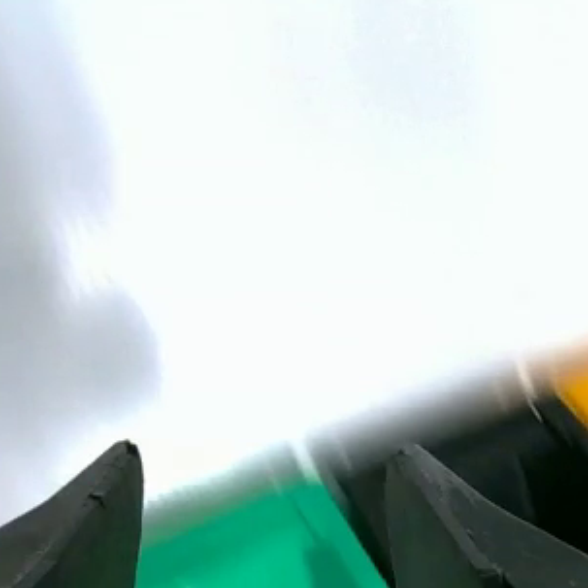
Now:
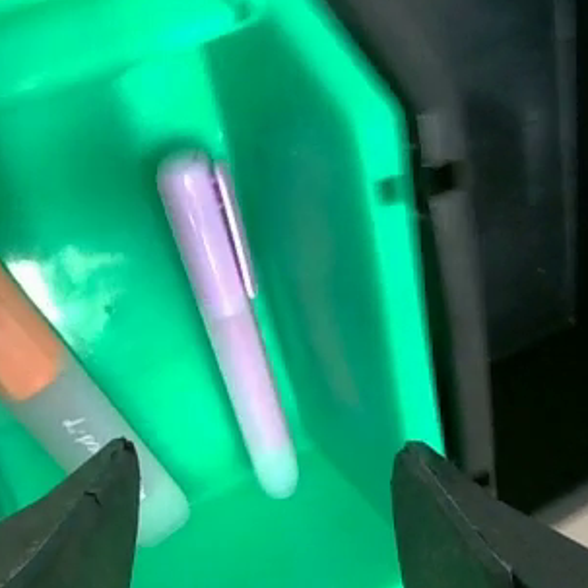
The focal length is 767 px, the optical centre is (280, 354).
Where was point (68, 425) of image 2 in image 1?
out of view
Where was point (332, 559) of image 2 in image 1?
out of view
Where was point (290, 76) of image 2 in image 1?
[342, 568]
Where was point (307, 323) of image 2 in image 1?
out of view
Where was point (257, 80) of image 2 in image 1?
[326, 558]
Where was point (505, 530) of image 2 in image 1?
on the gripper
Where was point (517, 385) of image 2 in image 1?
out of view
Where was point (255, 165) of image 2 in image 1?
out of view
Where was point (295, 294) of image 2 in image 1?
out of view
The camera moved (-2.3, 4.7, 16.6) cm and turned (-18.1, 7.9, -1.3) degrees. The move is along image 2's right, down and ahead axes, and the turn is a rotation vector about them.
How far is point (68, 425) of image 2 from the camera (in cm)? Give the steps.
In image 1: out of view, so can't triangulate
Depth ≈ 22.7 cm
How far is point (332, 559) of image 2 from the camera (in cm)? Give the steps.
In image 1: out of view, so can't triangulate
Depth ≈ 23.0 cm
